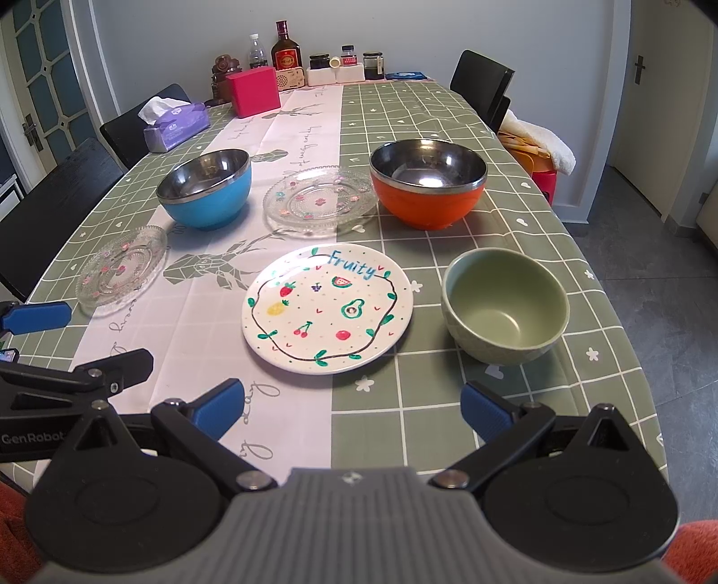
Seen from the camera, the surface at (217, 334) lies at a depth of 286 mm.
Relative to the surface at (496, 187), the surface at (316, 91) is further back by 454 mm.
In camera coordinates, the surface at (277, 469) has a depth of 202 mm.
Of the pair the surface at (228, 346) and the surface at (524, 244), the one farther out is the surface at (524, 244).
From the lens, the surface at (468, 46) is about 893 mm away.
